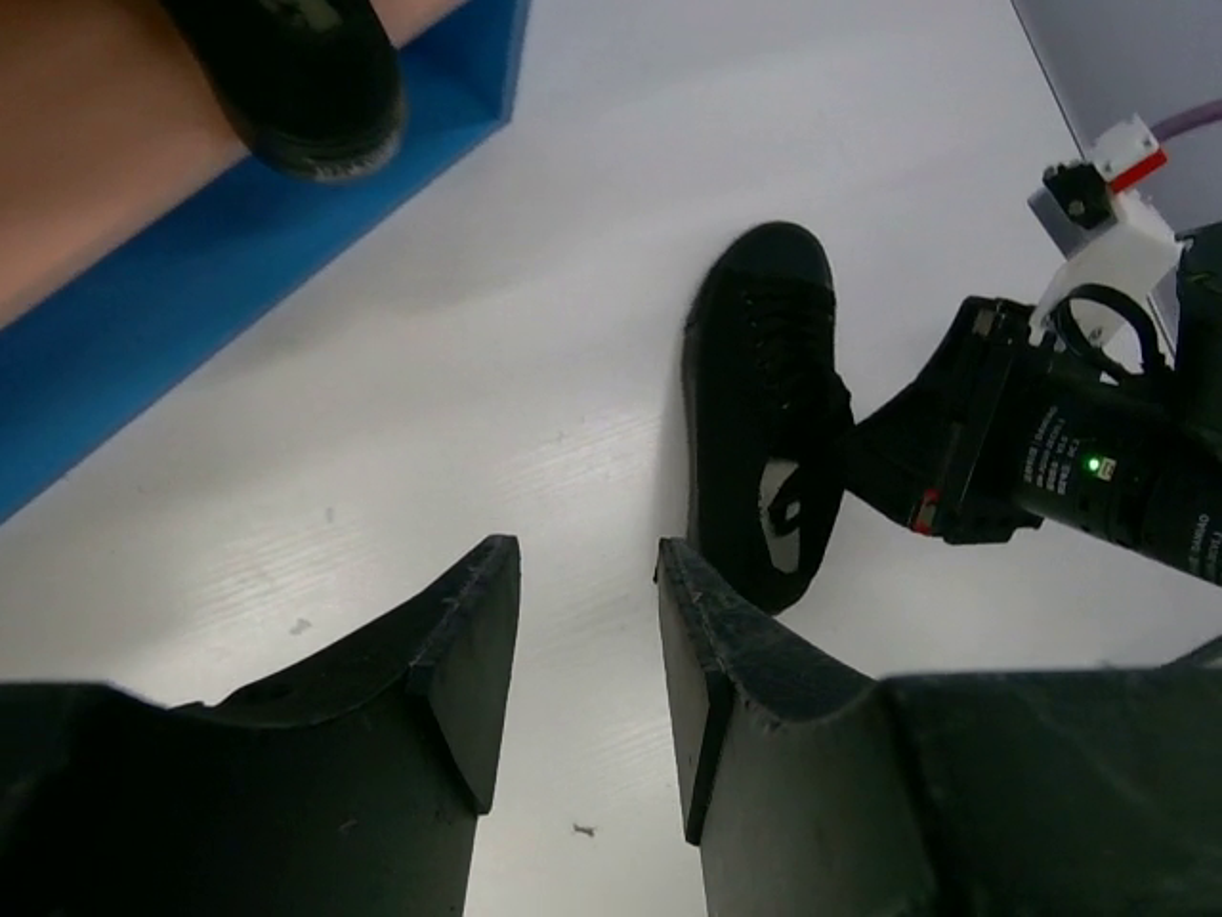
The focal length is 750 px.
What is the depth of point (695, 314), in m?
0.46
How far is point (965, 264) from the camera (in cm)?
52.5
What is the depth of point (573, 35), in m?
0.49
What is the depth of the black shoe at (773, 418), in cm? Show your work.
True size ≈ 9.1 cm
Edge pixels: (689, 421), (851, 417)
Apparent size = √((851 − 689)² + (421 − 417)²) = 162 px
Depth = focal length × true size ÷ apparent size = 750 × 9.1 ÷ 162 = 42.1 cm
